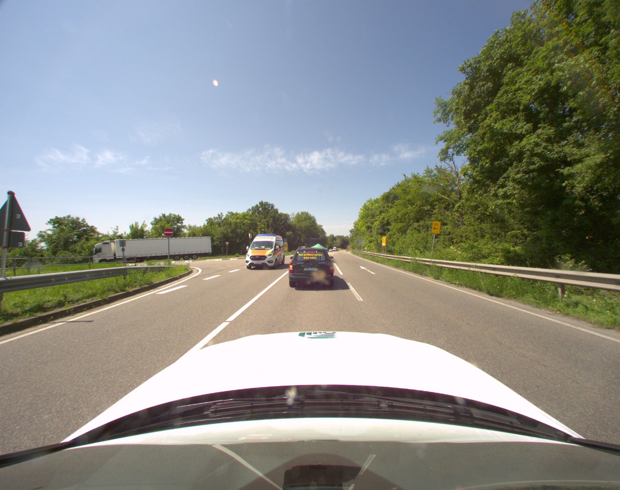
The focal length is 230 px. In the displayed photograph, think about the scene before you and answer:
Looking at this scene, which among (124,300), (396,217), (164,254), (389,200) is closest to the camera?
(124,300)

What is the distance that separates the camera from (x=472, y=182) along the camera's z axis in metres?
10.1

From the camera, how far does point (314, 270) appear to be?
797 centimetres

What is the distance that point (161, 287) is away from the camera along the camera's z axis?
8.80 m

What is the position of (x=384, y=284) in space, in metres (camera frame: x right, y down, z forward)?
(2.69, 1.55, 8.86)

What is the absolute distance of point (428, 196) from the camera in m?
21.6

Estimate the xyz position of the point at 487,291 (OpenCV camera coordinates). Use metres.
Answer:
(5.19, 1.41, 6.97)

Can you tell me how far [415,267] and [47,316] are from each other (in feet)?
43.8

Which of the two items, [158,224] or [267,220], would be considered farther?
[267,220]

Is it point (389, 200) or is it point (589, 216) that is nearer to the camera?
point (589, 216)

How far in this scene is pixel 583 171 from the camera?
655cm

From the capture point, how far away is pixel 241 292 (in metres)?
7.65

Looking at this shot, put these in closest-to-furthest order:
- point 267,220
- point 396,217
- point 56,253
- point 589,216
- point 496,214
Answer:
point 589,216, point 496,214, point 396,217, point 56,253, point 267,220

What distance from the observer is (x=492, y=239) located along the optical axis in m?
12.7

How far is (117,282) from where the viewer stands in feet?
25.7

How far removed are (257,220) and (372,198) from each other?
32.3 metres

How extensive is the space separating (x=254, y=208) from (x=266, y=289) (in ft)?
216

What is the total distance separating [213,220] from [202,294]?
193 ft

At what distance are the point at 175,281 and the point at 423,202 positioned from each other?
1988cm

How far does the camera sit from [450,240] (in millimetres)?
16660

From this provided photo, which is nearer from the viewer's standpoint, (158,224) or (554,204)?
(554,204)

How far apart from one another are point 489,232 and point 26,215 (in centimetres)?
1760

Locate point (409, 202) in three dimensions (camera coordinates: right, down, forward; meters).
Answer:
(10.26, -4.42, 24.94)
